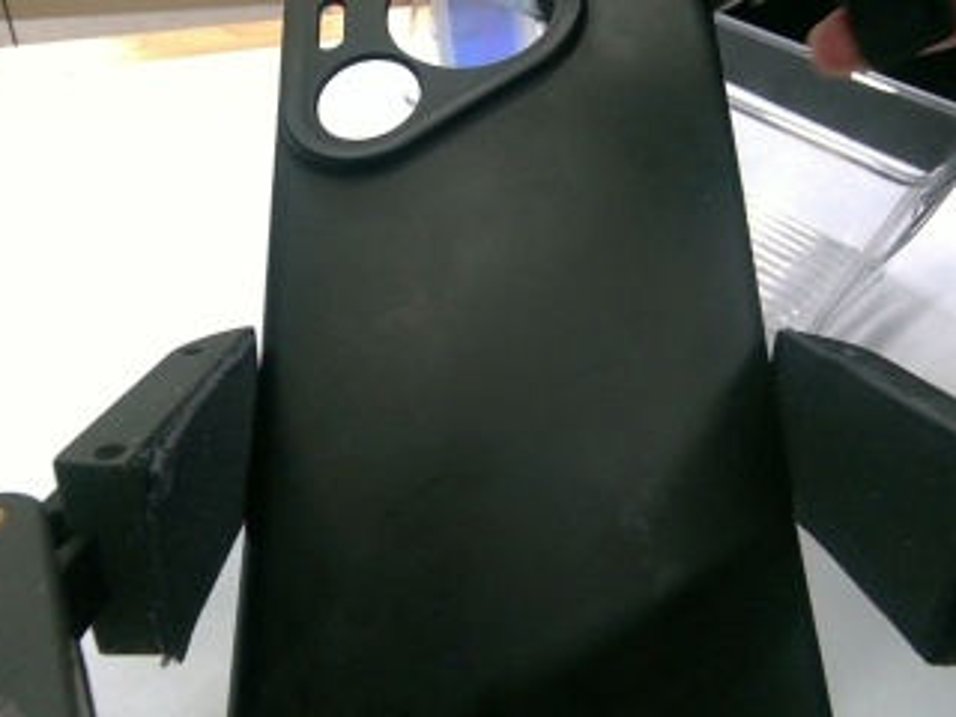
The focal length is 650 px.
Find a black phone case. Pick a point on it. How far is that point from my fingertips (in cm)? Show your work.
Where the fingertips would meet: at (503, 370), depth ≈ 11.2 cm
Black phone case: at (521, 557), depth ≈ 7.7 cm
Ahead = object depth - fingertip depth = 7.7 - 11.2 = -3.5 cm
Right of the fingertips ≈ -0.1 cm
Down from the fingertips ≈ 2.2 cm
Total distance = √(ahead² + right² + down²) = √((-3.5)² + (-0.1)² + 2.2²) = 4.1 cm
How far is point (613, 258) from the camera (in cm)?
8.9
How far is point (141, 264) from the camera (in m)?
0.238
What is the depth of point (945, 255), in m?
0.320
